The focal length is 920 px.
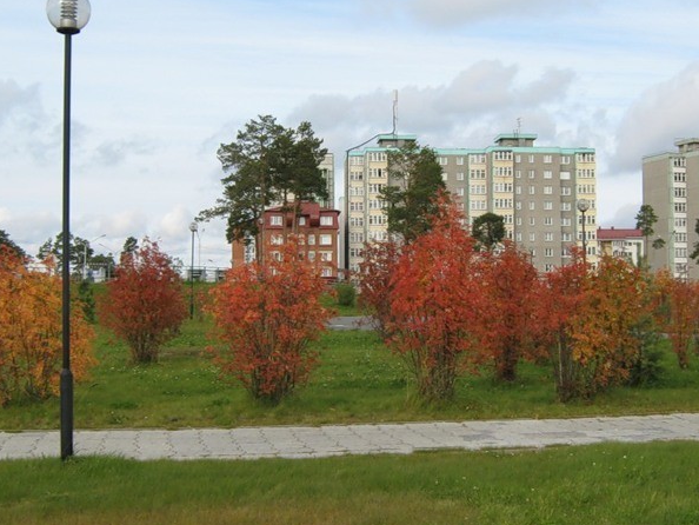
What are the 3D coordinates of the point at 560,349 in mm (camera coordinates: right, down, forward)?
(3370, 1380, 14623)

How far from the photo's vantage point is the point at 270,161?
46961 mm

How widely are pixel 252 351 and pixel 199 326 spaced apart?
2205cm

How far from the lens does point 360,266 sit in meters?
26.2

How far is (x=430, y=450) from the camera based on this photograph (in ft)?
34.9

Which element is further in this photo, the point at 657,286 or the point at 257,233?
the point at 257,233

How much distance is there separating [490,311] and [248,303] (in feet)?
12.8

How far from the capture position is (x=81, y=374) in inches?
566

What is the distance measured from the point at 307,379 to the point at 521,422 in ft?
11.9

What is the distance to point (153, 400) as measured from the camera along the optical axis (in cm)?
1484

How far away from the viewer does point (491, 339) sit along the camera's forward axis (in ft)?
52.5

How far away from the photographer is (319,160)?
49.0 metres

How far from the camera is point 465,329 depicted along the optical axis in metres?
13.9

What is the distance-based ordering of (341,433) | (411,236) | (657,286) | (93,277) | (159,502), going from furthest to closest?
(93,277) → (411,236) → (657,286) → (341,433) → (159,502)

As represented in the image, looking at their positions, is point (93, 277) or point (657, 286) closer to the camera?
point (657, 286)

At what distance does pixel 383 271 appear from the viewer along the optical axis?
24.8 metres

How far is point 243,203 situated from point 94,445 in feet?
121

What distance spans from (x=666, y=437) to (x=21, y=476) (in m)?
7.62

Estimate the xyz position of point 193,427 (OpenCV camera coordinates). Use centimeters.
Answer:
(-211, 224, 1251)

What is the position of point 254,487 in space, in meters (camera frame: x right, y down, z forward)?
(-0.86, 2.04, 8.38)

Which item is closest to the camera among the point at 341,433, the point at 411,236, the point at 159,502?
the point at 159,502

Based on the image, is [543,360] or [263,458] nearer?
[263,458]

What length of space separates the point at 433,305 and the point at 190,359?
9918 mm
